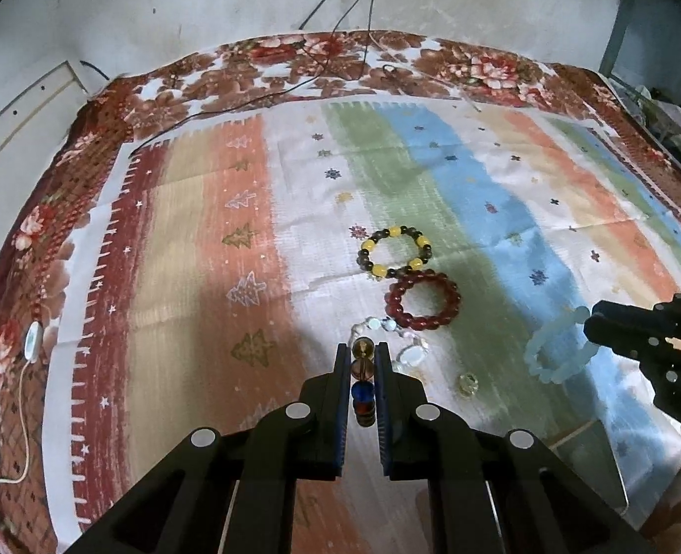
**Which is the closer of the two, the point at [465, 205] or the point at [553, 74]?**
the point at [465, 205]

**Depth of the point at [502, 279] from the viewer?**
12.1 inches

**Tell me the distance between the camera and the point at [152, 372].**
9.4 inches

